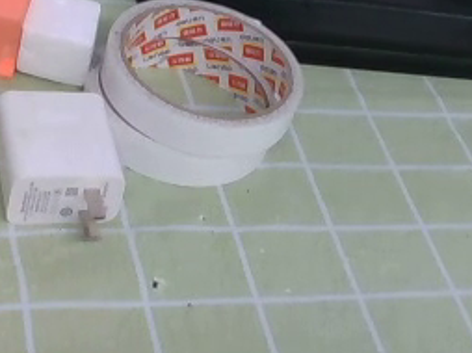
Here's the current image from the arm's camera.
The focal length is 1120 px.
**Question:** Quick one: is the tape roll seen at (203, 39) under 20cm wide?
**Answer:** yes

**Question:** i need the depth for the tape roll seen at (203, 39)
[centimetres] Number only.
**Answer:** 55.5

